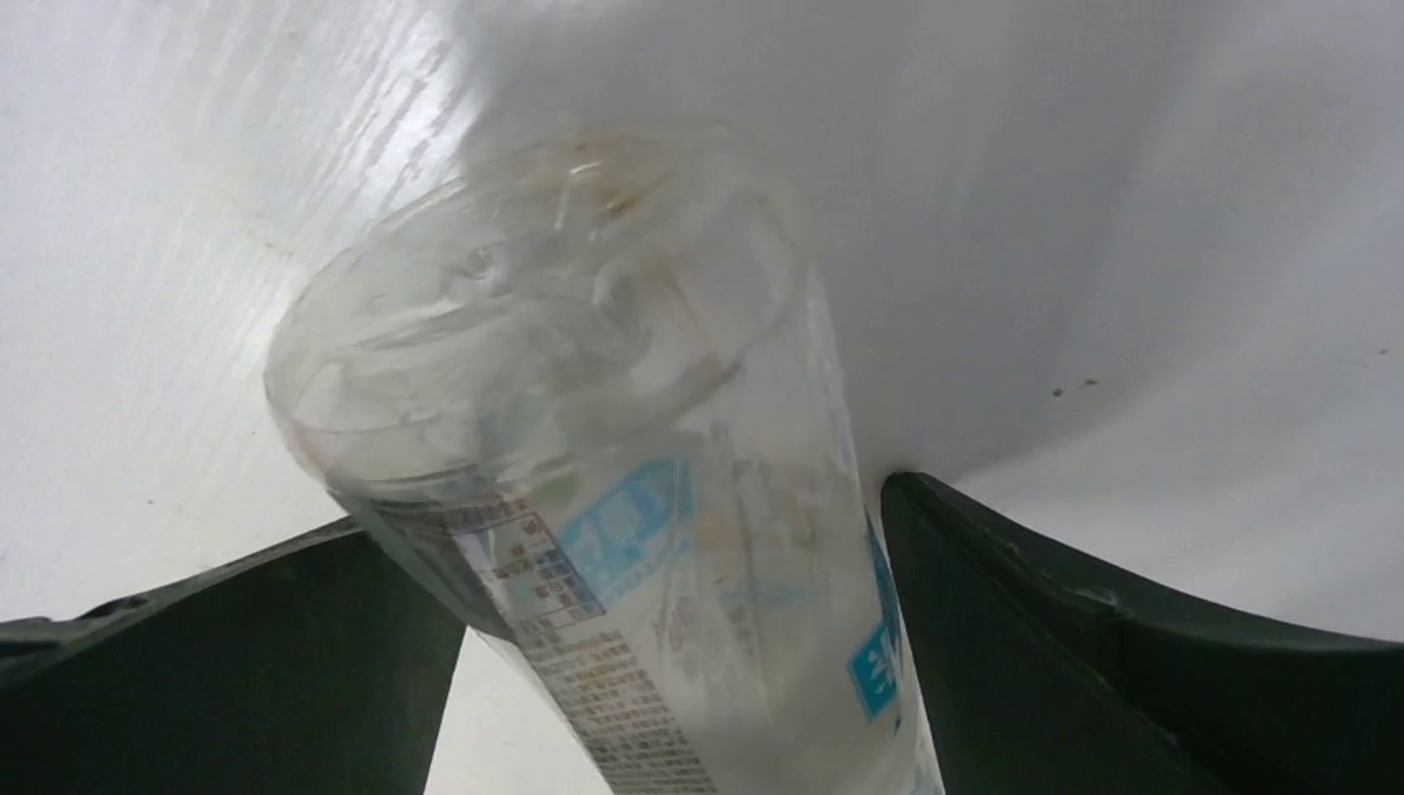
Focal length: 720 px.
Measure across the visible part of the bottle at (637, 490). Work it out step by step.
Physical size ≈ 8.2 cm
Opposite edges: (388, 550), (850, 440)
Size in the image = √((850 − 388)² + (550 − 440)²) = 475 px
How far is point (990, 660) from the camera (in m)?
0.10
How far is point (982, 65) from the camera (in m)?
0.10
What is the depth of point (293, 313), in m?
0.13
